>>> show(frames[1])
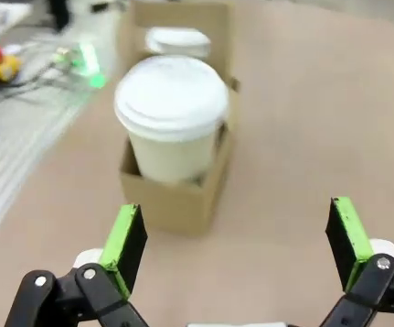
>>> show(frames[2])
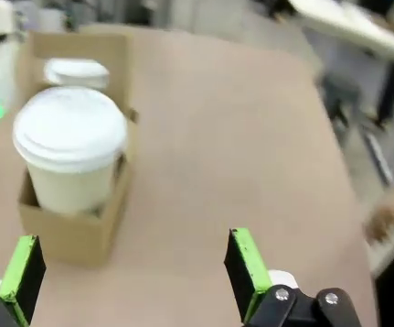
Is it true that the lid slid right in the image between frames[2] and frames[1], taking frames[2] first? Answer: yes
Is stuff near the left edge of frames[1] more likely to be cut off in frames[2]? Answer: yes
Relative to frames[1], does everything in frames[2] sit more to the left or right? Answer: left
